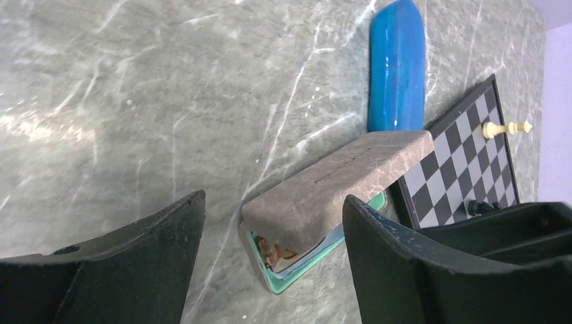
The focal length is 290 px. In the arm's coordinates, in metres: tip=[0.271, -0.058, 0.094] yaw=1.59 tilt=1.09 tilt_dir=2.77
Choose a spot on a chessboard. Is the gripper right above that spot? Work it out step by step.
Chessboard: at (463, 173)
Spot straight below the gripper: (211, 193)
Gap right in the image ~ 0.358 m
Gap up in the image ~ 0.023 m
Image right, in the arm's axes = (cos(yaw), sin(yaw)) = (cos(1.59), sin(1.59)) = (-0.019, 1.000)
Image up, in the arm's axes = (-sin(yaw), cos(yaw)) = (-1.000, -0.019)
Move = gap right * image right + gap up * image up = 0.358 * (-0.019, 1.000) + 0.023 * (-1.000, -0.019) = (-0.030, 0.358) m
Target = tip + move = (0.271, -0.058) + (-0.030, 0.358) = (0.241, 0.300) m
Distance to move = sqrt((-0.030)**2 + 0.358**2) = 0.359 m
Lined up (within 0.02 m)? 0.359 >= 0.02, so no
